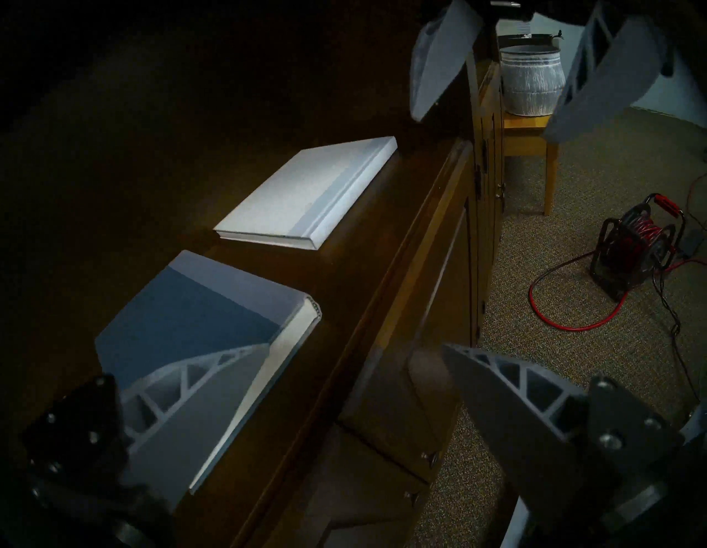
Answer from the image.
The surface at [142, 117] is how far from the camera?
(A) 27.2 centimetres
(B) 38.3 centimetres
(A) 27.2 centimetres
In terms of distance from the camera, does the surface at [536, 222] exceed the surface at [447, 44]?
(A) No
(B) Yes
(B) Yes
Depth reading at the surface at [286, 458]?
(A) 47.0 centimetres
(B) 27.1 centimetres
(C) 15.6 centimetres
(C) 15.6 centimetres
